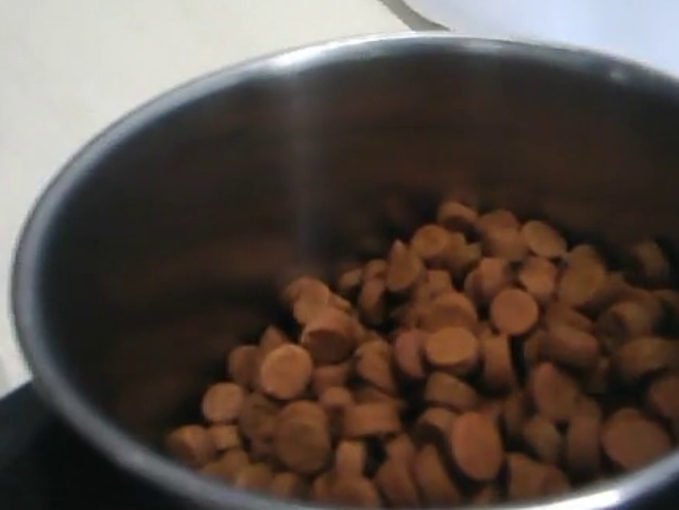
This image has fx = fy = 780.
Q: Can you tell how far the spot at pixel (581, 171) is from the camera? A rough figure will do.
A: It's 0.13m away.
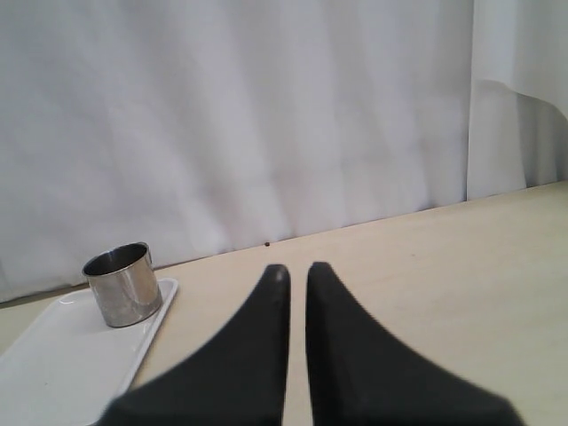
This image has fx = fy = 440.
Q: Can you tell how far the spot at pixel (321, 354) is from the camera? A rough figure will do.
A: It's 0.09m away.
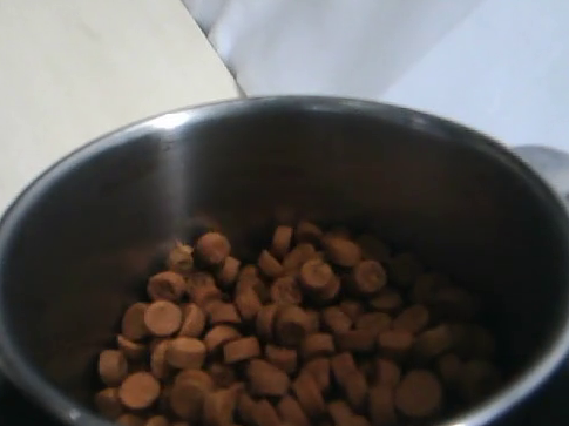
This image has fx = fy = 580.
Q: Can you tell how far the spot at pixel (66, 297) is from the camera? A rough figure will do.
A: It's 0.10m away.
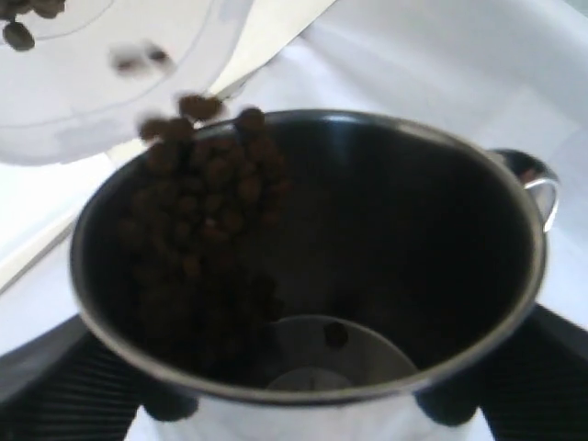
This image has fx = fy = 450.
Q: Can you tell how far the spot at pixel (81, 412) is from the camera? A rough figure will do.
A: It's 0.08m away.
